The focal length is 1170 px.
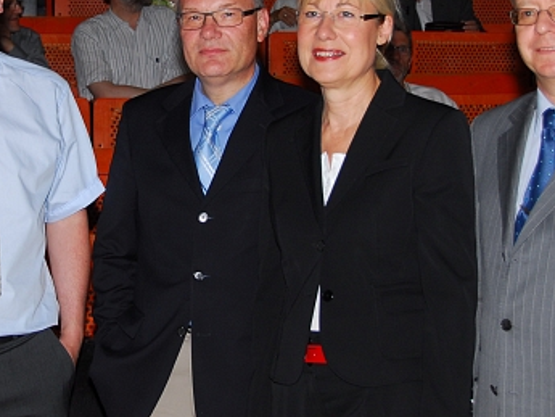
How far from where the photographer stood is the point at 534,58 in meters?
2.11

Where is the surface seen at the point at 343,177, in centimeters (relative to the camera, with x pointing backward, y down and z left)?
(-213, -6, -12)

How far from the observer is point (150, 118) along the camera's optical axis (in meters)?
2.43

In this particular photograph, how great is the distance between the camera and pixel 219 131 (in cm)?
241

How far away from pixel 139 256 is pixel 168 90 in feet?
1.23

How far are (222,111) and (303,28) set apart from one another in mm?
314

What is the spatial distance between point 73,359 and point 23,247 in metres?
0.26

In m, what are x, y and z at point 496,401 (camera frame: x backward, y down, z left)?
(-2.13, 0.34, -0.38)

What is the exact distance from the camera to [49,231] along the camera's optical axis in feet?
7.90

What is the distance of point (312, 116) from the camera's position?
7.41 ft

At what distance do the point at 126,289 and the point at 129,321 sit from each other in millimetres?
79

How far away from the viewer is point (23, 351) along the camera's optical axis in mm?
2245

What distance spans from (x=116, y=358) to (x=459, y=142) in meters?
0.80

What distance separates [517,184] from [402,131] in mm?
231

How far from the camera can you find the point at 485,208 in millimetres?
2211

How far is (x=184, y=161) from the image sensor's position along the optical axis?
236 cm

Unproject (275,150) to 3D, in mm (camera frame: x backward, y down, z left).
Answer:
(-2262, -112, 3)

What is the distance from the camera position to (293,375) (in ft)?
6.97
